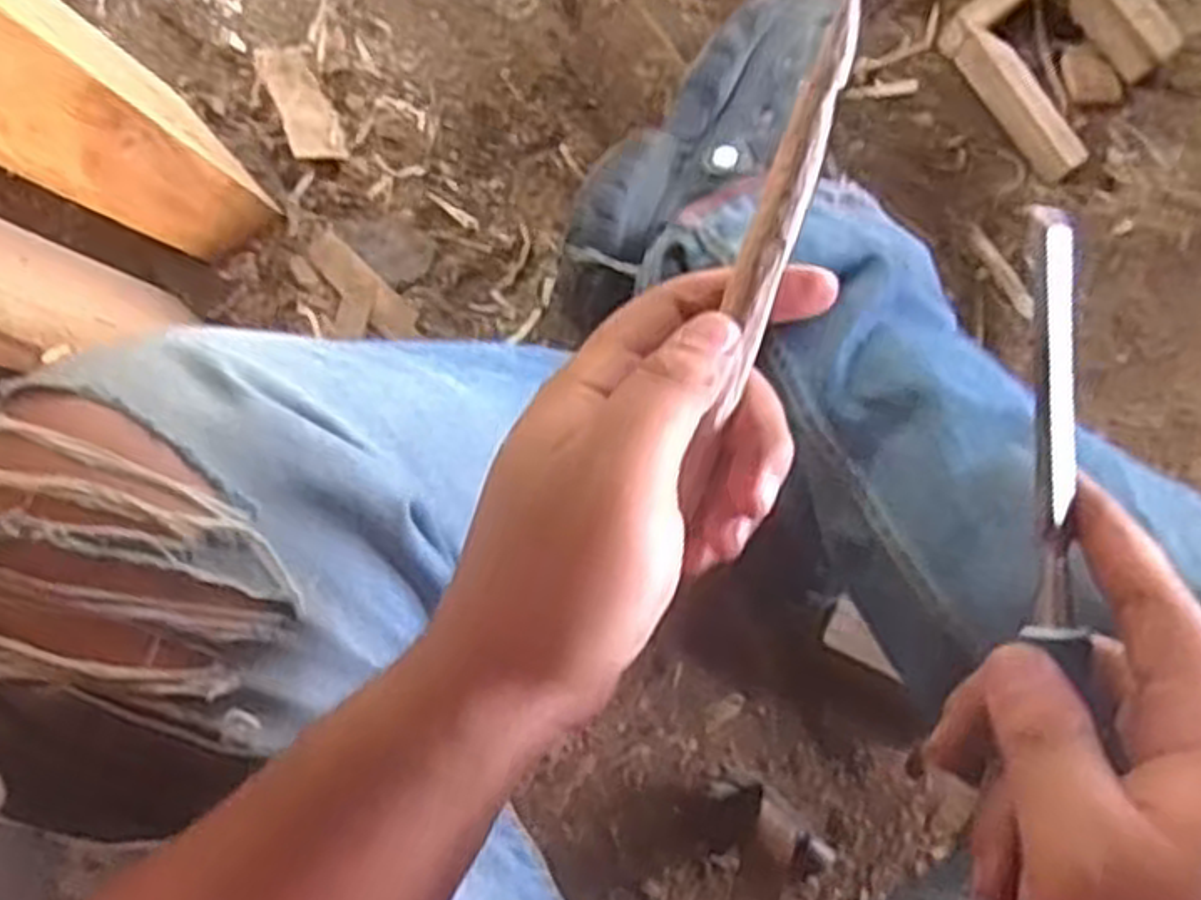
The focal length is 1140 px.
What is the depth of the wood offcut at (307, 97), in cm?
84.4
